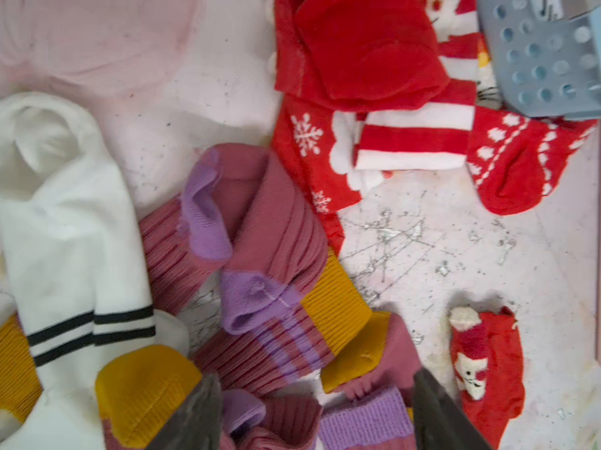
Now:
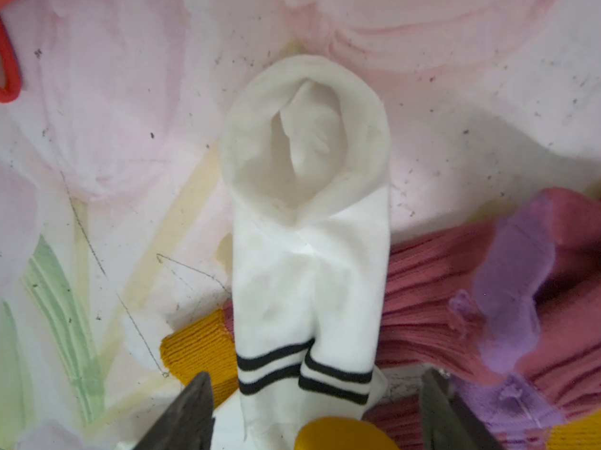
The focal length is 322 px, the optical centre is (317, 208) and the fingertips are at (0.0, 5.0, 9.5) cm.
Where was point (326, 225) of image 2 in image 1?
[73, 203]
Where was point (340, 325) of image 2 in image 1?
[106, 275]
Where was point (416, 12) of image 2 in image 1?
[104, 57]
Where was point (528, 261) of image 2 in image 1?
[197, 181]
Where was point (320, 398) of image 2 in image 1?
[114, 346]
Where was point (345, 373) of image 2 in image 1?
[125, 313]
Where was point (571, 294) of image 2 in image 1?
[253, 202]
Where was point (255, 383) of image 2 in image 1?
[48, 352]
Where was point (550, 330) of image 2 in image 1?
[251, 227]
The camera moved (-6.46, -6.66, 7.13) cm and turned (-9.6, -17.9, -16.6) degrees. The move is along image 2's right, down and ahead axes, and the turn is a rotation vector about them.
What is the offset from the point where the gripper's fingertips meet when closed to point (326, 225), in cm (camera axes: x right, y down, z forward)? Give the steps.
In image 1: (73, 203)
Lens distortion: small
With the camera's turn undone = (73, 203) rotated by (9.6, 17.9, 16.6) degrees = (216, 106)
Parallax in y = 106 - 225 = -119 px
Pixels from centre = 106 - 208 = -102 px
Depth = (focal length * move down - pixels from centre * move ahead) / parallax = (322 * (-6.66) - (-102) * 7.13) / (-119) = (-2144.52 - (-727.26)) / (-119) = -1417.26 / (-119) = 11.9 cm
Right of the camera = (x - centre x) * depth / focal length = (326 - 317) * 11.9 / 322 = 0.3 cm
Down from the camera = (y - centre y) * depth / focal length = (225 - 208) * 11.9 / 322 = 0.6 cm
From the fingertips = (right, down, depth) - fingertips = (0.3, 0.6, 11.9) - (0.0, 5.0, 9.5) = (0.3, -4.4, 2.4) cm
Between the fingers? no
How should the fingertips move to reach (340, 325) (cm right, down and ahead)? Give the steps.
In image 1: (106, 275)
Lens distortion: small
With the camera's turn undone = (106, 275) rotated by (9.6, 17.9, 16.6) degrees = (227, 175)
Parallax in y = 175 - 325 = -150 px
Pixels from centre = 175 - 208 = -33 px
Depth = (focal length * move down - pixels from centre * move ahead) / parallax = (322 * (-6.66) - (-33) * 7.13) / (-150) = (-2144.52 - (-235.29)) / (-150) = -1909.23 / (-150) = 12.7 cm
Right of the camera ≈ 0.9 cm
Down from the camera ≈ 4.3 cm
From the fingertips = (right, down, depth) - fingertips = (0.9, 4.3, 12.7) - (0.0, 5.0, 9.5) = (0.9, -0.7, 3.2) cm
Between the fingers? no
